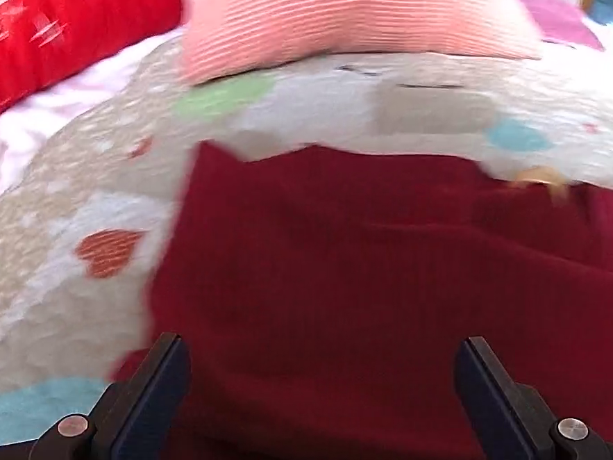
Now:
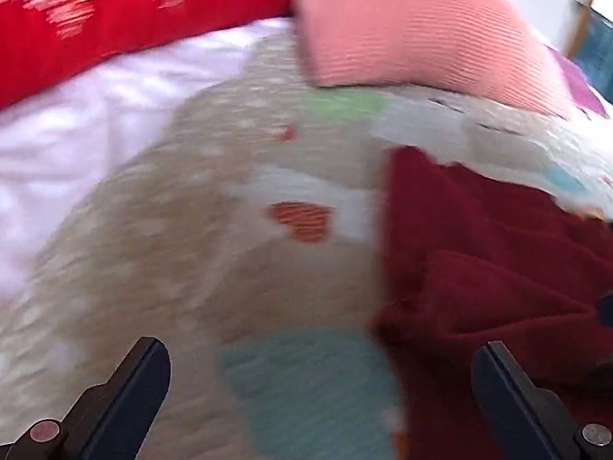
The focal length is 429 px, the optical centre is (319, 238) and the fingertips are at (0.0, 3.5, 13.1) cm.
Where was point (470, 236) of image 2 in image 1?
[277, 248]
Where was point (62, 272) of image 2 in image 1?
out of view
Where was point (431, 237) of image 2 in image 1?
[197, 258]
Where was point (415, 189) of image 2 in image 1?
[202, 198]
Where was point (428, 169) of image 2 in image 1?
[235, 167]
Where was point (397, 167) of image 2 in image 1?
[194, 171]
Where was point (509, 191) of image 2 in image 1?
[396, 168]
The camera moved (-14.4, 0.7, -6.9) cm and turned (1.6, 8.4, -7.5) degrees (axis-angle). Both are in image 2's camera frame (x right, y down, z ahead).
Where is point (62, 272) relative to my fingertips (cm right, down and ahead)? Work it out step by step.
In image 1: out of view, so can't triangulate
Estimated depth ≈ 19.1 cm
Right of the camera ≈ -13.2 cm
Down from the camera ≈ 1.7 cm
From the fingertips = (right, down, depth) - fingertips = (-13.2, 1.7, 19.1) - (0.0, 3.5, 13.1) = (-13.2, -1.8, 6.0) cm
Between the fingers? no
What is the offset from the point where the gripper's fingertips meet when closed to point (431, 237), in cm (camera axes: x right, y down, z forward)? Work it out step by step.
In image 1: (197, 258)
Lens distortion: small
With the camera's turn undone = (197, 258) rotated by (-1.6, -8.4, 7.5) degrees = (123, 250)
Disparity in x = 123 - 431 = -308 px
Pixels from centre = 123 - 319 = -196 px
Depth = (focal length · move right - pixels from centre · move ahead) / disparity = (429 · (-14.4) - (-196) · (-6.9)) / (-308) = (-6177.6 - 1352.4) / (-308) = -7530 / (-308) = 24.4 cm
Right of the camera = (x - centre x) · depth / focal length = (431 - 319) · 24.4 / 429 = 6.4 cm
Down from the camera = (y - centre y) · depth / focal length = (237 - 238) · 24.4 / 429 = -0.1 cm
From the fingertips = (right, down, depth) - fingertips = (6.4, -0.1, 24.4) - (0.0, 3.5, 13.1) = (6.4, -3.6, 11.3) cm
Between the fingers? no
